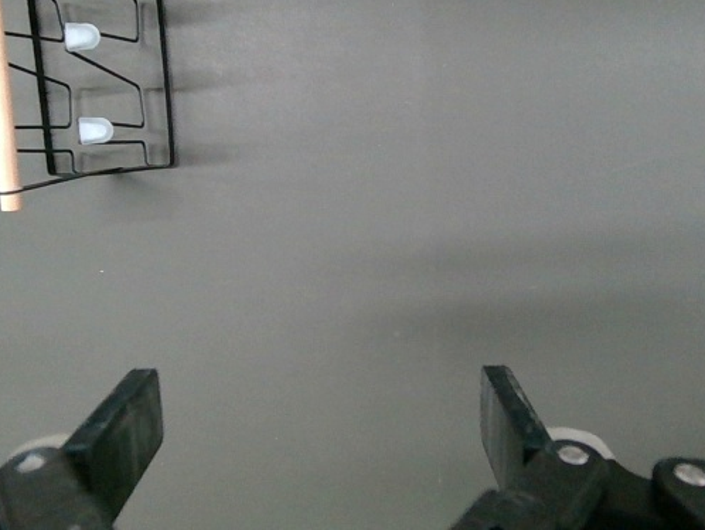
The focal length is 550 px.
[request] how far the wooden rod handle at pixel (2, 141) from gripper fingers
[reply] Approximately 36 centimetres.
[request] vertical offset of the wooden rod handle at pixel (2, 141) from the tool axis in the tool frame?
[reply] 8 centimetres up.
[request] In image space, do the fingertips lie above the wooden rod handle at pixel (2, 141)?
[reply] No.
